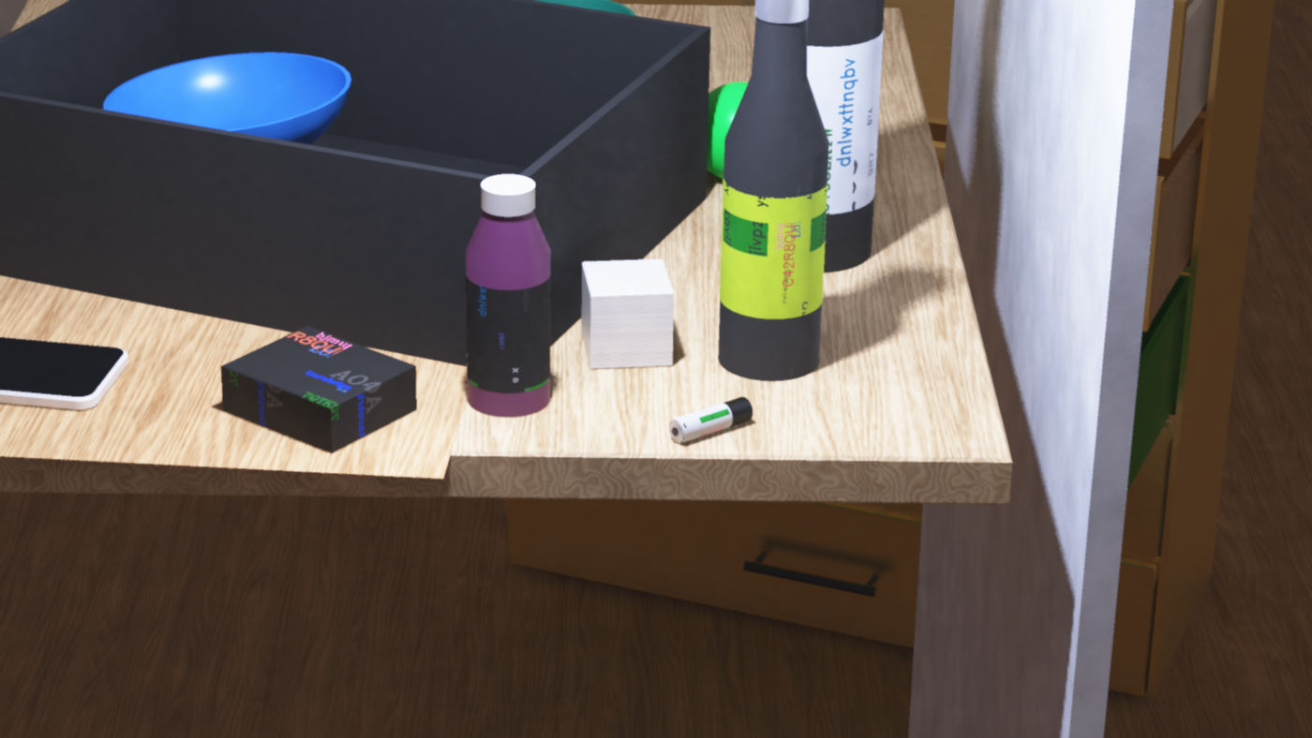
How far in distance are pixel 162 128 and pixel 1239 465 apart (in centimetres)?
215.6

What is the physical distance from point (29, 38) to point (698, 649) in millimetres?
1495

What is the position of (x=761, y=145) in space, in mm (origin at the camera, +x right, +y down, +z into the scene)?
(59, -126, 1734)

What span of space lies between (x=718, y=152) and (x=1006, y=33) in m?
0.222

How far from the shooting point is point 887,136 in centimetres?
215.4

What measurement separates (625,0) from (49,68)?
1051 mm

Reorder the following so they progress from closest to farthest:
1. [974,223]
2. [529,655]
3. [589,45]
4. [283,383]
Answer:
[283,383]
[589,45]
[974,223]
[529,655]

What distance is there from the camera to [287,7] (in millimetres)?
2100

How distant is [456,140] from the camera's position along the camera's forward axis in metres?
2.090

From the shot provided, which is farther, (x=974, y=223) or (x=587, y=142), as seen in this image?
(x=974, y=223)

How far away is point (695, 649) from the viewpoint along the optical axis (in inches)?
129.87

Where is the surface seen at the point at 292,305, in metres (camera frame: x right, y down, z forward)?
(-0.216, -0.038, 1.832)

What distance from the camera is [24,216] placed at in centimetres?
188.2

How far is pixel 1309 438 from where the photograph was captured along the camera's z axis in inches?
148.92

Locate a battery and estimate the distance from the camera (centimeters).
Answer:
(710, 420), 172.1 centimeters

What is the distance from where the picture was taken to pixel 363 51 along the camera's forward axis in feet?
6.859

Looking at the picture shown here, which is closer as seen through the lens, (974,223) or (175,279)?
(175,279)

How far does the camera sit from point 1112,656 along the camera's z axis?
10.521ft

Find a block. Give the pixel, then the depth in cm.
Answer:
(627, 314), 178.9 cm
